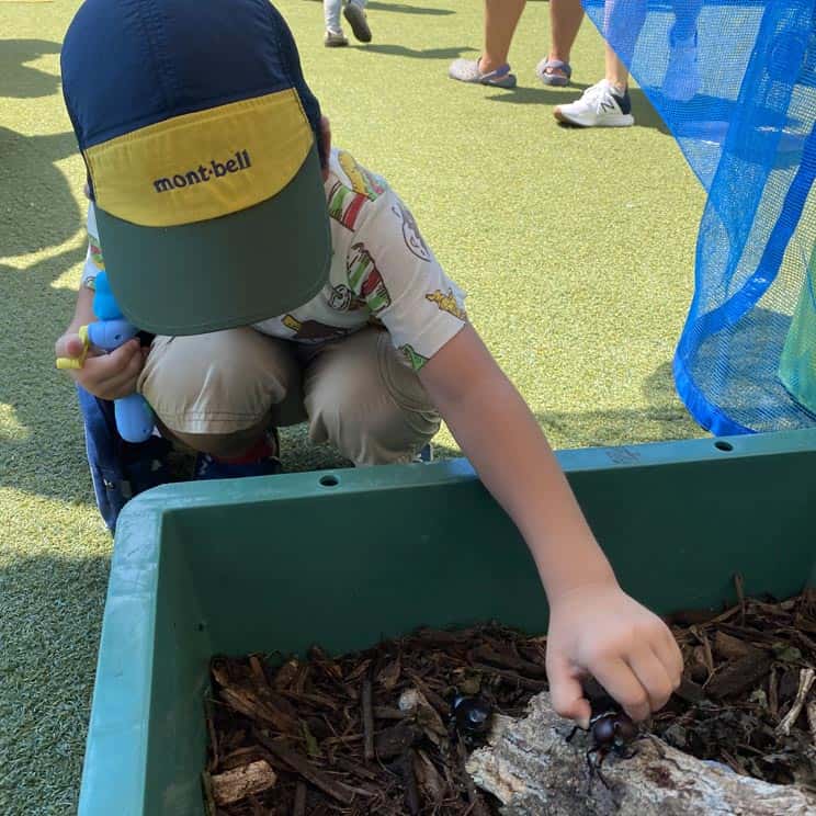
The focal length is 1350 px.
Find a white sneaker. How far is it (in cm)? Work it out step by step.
Pixel: (598, 109)
Opposite edges: (553, 112), (631, 105)
Apparent size = √((631 − 553)² + (112 − 105)²) = 78 px
True size ≈ 18.4 cm
Distance = focal length × true size / apparent size = 1350 × 18.4 / 78 = 318.5 cm
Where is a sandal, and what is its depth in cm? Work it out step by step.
Pixel: (478, 77)
Opposite edges: (449, 68), (514, 80)
Apparent size = √((514 − 449)² + (80 − 68)²) = 66 px
True size ≈ 17.9 cm
Distance = focal length × true size / apparent size = 1350 × 17.9 / 66 = 366.1 cm
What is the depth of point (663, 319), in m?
2.195
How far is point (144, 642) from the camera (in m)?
1.167
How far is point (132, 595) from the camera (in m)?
1.201
